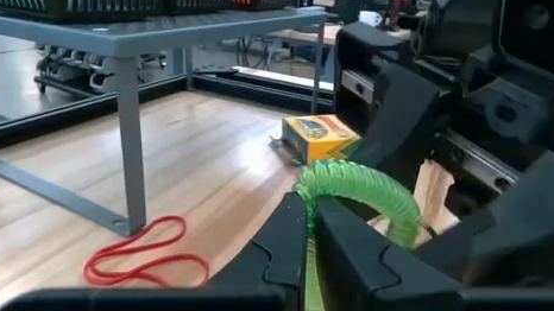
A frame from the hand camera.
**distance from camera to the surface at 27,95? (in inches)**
117.7

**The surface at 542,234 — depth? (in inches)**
4.3

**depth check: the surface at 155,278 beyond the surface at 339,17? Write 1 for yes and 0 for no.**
0

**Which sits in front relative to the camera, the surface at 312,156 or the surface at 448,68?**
surface at 448,68

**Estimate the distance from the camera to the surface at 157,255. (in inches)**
10.0

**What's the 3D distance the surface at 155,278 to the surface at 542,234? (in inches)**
7.9

